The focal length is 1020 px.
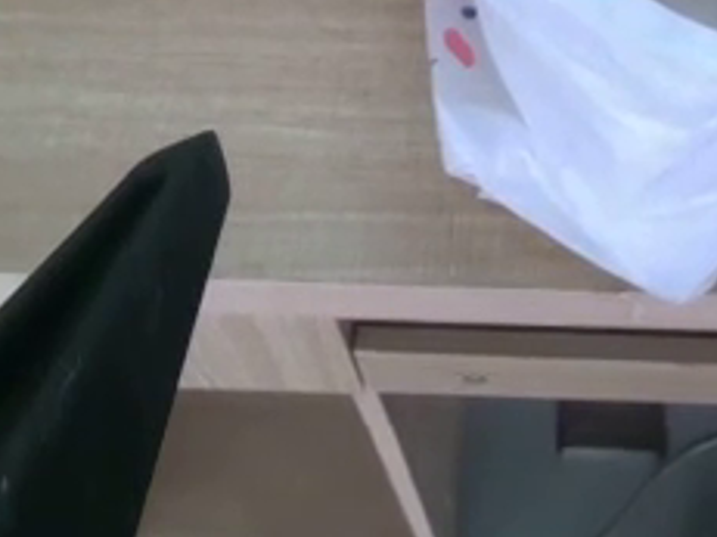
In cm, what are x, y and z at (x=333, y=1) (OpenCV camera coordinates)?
(-1.0, -11.1, 43.2)

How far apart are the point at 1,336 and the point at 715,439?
0.96 m

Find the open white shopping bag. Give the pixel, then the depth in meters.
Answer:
[616,97], 0.266 meters

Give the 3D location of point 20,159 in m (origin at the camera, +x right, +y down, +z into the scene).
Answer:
(-0.126, -0.041, 0.411)

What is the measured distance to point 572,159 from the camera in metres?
0.30

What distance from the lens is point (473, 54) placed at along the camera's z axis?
0.36 meters

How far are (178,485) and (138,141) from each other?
0.57 m

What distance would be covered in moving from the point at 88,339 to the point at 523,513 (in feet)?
3.01

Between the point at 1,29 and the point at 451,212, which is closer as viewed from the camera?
the point at 451,212

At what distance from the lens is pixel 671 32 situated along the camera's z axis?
24.9cm

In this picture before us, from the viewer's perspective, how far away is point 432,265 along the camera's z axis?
36.2 centimetres

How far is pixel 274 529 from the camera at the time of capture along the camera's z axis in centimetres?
89.4

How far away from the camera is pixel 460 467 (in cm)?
99.8

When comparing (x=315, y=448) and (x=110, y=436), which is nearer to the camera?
(x=110, y=436)

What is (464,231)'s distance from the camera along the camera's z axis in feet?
1.20

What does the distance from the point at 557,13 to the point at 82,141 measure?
21.3cm

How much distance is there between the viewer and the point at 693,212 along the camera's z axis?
0.29 metres

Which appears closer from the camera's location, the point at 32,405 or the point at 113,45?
the point at 32,405
